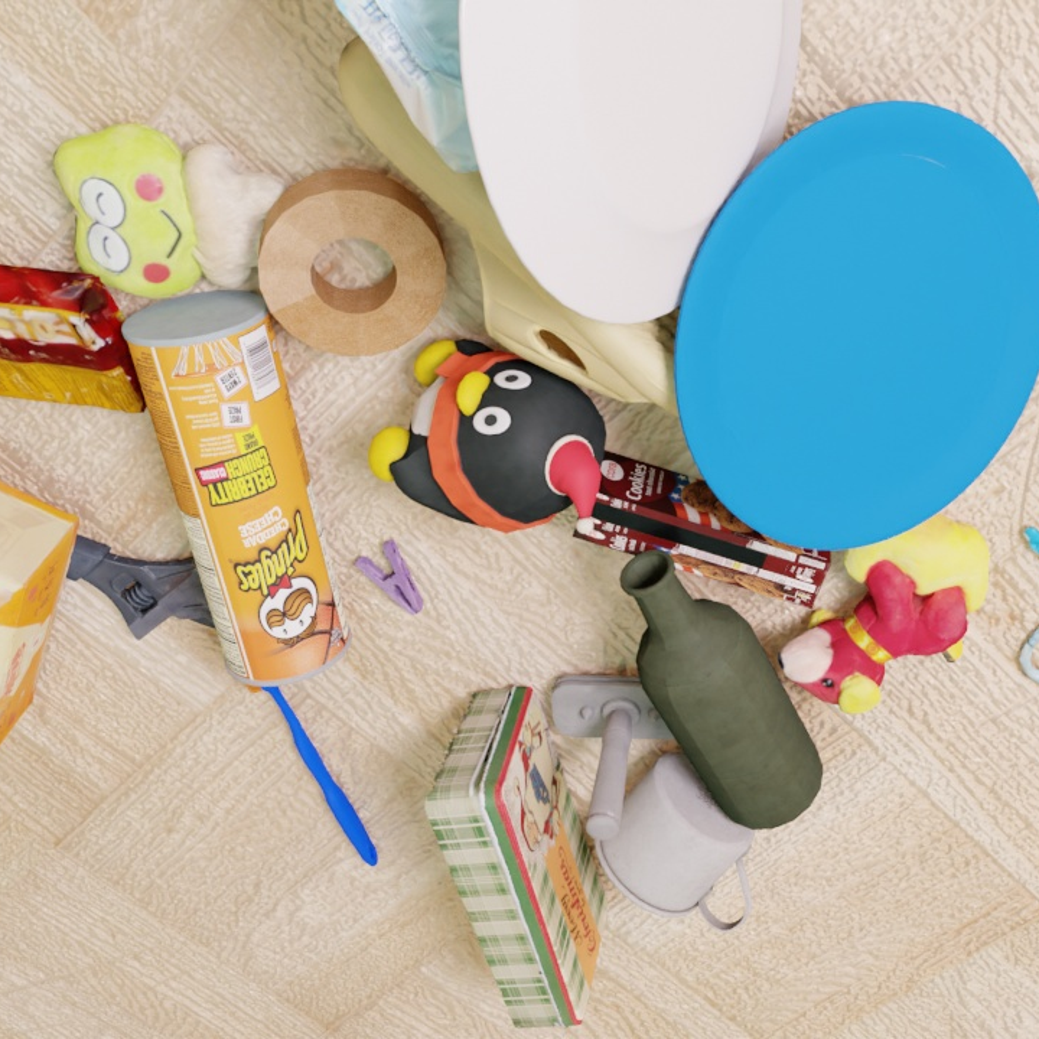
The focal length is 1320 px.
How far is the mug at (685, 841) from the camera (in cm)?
84.9
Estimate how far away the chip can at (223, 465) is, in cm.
74.8
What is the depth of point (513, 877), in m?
0.824
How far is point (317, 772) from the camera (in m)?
0.877
